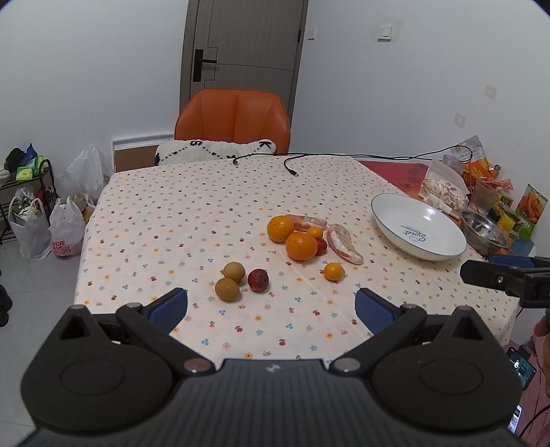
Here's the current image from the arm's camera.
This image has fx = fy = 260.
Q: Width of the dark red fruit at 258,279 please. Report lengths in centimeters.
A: Roughly 2.5 centimeters
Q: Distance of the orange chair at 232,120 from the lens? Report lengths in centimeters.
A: Roughly 100.9 centimeters
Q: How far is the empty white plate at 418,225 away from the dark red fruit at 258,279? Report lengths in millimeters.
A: Roughly 367 millimeters
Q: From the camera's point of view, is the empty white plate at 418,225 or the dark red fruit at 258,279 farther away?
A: The empty white plate
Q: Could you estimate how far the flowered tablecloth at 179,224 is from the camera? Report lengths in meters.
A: Roughly 0.385 meters
